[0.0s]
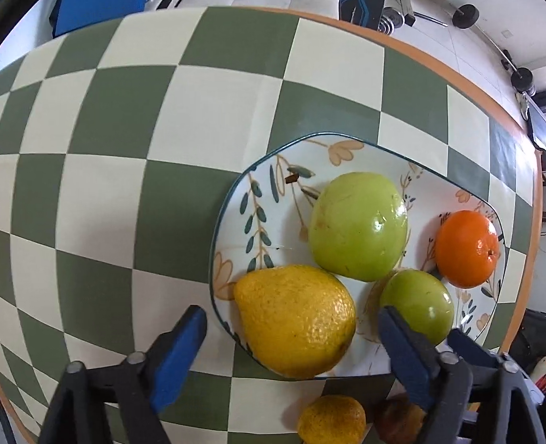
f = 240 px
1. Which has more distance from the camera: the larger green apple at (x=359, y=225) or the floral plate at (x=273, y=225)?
floral plate
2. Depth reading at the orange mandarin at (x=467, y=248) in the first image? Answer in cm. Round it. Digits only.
13
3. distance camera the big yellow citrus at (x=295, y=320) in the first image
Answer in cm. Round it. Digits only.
10
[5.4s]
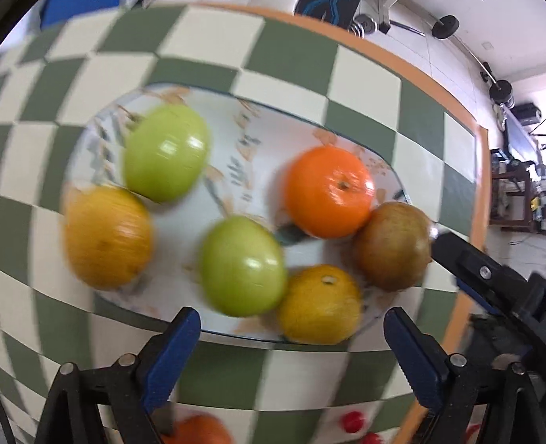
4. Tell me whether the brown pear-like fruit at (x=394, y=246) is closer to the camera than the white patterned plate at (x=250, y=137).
yes
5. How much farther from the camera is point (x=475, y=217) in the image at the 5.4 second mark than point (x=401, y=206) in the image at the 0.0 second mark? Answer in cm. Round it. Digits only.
14
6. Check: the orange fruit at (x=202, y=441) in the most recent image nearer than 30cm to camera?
yes
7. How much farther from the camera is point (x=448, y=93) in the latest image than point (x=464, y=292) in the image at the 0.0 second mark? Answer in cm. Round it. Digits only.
7
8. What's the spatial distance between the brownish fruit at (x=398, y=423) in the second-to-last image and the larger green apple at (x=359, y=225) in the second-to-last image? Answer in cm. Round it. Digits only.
20
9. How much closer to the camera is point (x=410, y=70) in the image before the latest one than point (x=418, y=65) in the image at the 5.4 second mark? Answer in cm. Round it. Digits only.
97
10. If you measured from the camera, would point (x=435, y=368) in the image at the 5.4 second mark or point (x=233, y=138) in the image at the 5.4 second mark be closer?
point (x=435, y=368) in the image at the 5.4 second mark
